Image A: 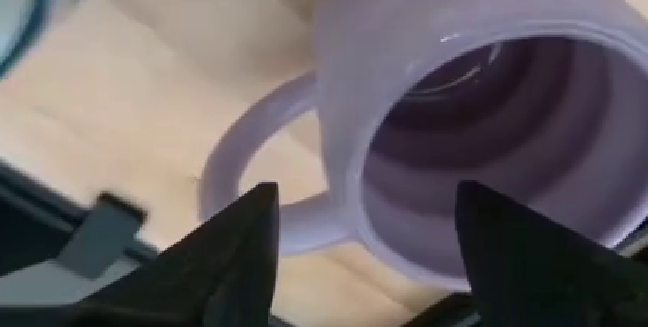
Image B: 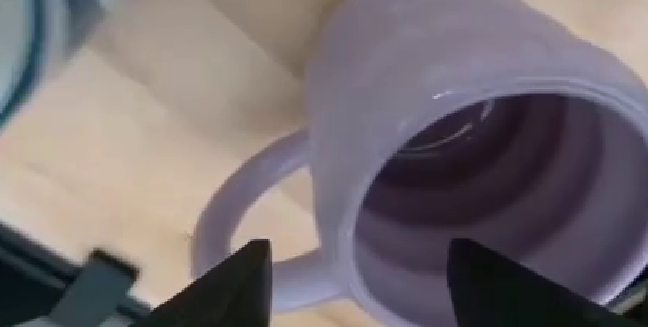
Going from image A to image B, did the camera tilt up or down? up
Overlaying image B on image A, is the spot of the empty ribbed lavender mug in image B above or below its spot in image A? below
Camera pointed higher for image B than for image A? yes
